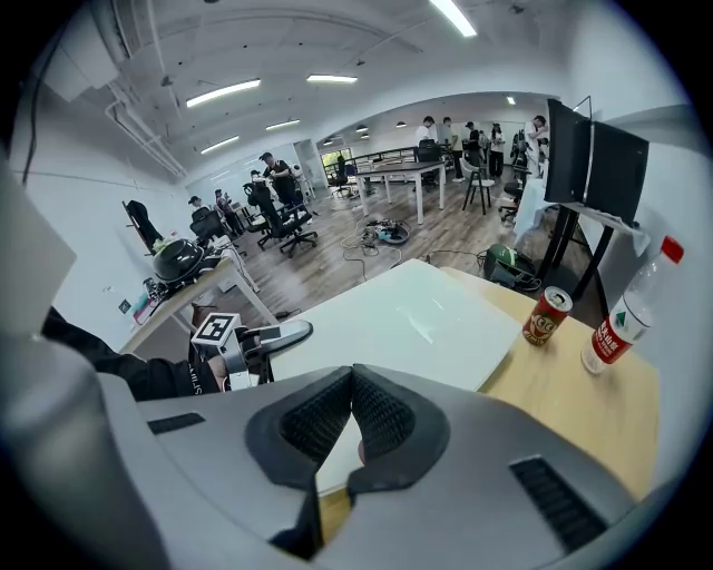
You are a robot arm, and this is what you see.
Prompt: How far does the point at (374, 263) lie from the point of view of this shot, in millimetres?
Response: 1732 millimetres

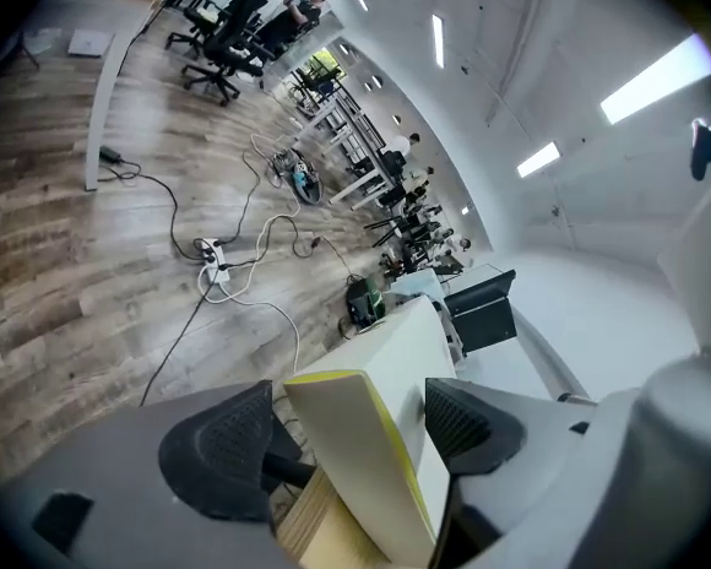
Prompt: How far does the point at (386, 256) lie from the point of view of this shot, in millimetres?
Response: 3230 millimetres

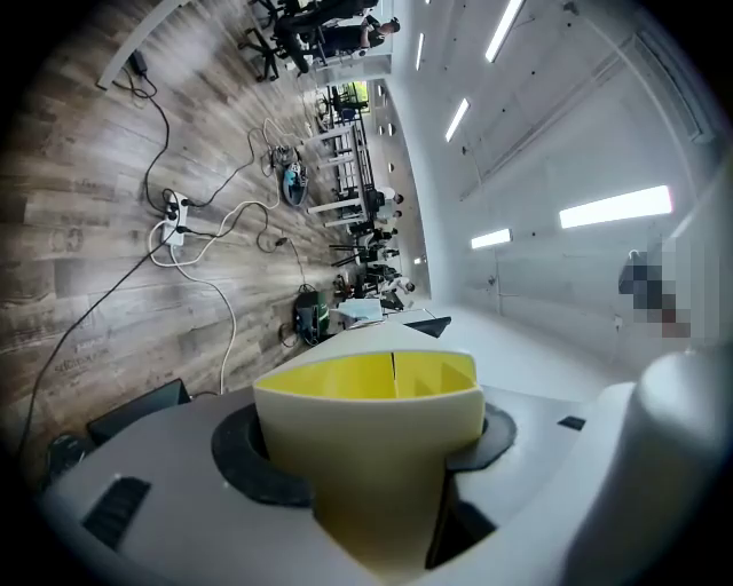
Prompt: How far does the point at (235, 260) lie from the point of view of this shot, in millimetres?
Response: 809 millimetres

